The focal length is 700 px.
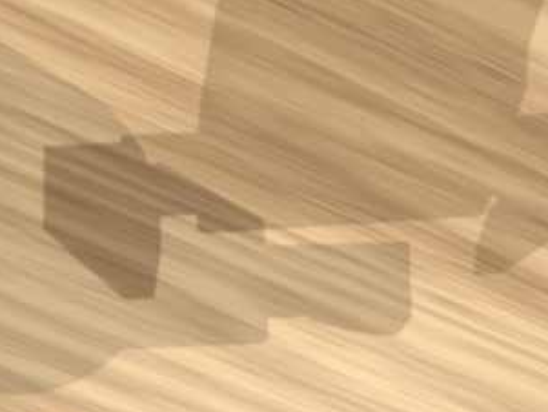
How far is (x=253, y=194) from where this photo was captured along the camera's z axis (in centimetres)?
19.9

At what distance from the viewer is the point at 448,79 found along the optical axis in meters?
0.20

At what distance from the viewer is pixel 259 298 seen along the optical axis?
198 mm

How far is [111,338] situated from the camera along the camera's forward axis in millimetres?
195

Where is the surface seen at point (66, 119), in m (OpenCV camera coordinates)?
(-0.057, -0.023, 0.198)

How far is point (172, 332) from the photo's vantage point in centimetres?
19.6

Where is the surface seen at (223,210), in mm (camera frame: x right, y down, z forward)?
(-14, 1, 198)

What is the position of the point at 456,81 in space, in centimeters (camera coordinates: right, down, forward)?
(5.3, -3.6, 20.3)

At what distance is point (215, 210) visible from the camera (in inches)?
7.81

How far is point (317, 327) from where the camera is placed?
198mm

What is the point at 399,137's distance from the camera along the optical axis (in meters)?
0.20

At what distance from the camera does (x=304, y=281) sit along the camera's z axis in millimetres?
198
